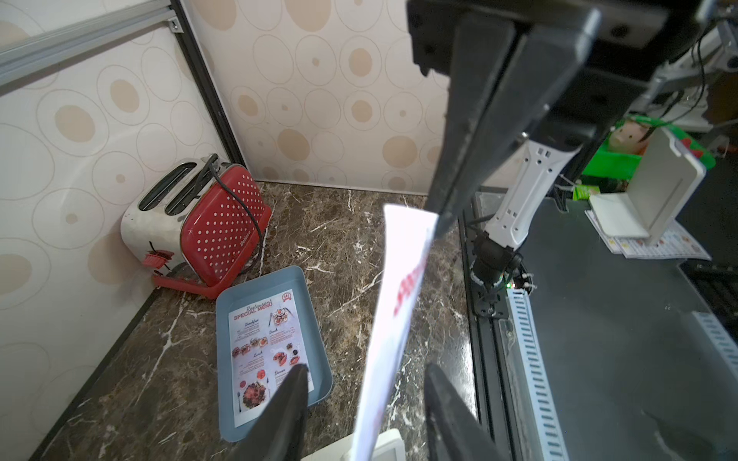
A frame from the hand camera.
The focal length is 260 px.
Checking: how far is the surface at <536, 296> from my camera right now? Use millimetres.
568 mm

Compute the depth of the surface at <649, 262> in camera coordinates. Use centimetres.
61.8 cm

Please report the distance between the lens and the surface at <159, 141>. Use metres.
0.622 m

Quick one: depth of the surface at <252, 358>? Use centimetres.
50.6 cm

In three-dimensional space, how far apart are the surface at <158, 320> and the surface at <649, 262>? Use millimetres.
1138 mm

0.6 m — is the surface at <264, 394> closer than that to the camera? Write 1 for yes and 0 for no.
1

